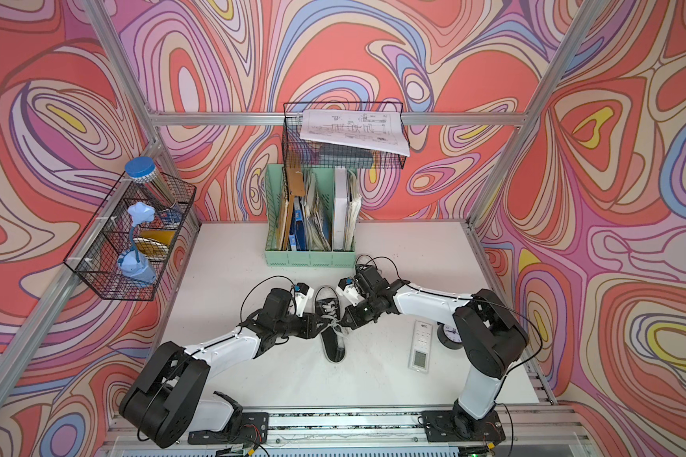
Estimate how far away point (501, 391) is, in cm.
57.6
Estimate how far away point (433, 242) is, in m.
1.160
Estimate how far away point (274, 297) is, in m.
0.692
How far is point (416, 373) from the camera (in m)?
0.840
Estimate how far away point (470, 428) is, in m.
0.654
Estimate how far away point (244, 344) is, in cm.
58.2
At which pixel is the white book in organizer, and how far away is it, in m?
(338, 244), 1.098 m
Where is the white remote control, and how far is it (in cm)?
(419, 352), 85.9 cm
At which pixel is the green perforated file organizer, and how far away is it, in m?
(273, 257), 1.040 m
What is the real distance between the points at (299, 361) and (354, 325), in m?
0.210
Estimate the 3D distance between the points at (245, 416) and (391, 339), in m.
0.471
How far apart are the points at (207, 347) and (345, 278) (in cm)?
46.7
